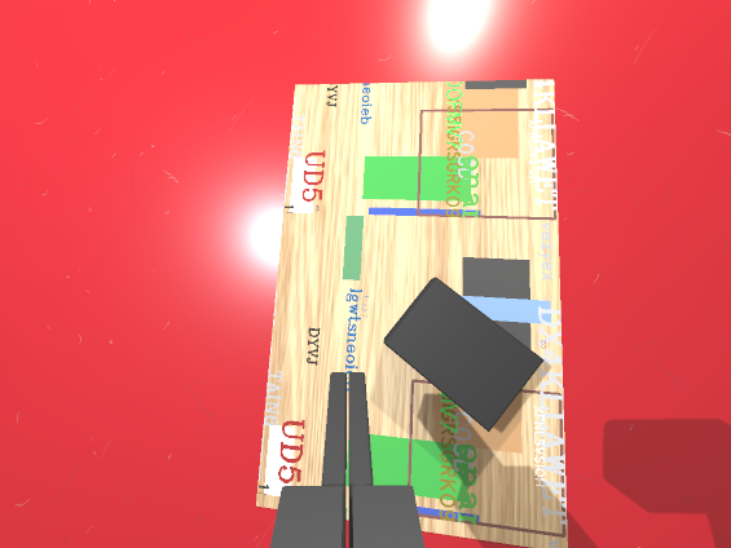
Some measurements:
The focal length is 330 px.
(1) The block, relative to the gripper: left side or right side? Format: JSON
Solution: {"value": "right"}
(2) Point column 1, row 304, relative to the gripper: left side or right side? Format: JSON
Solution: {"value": "left"}
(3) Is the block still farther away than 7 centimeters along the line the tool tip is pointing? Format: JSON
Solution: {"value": false}
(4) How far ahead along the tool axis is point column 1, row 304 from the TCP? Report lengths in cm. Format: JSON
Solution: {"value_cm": 14.9}
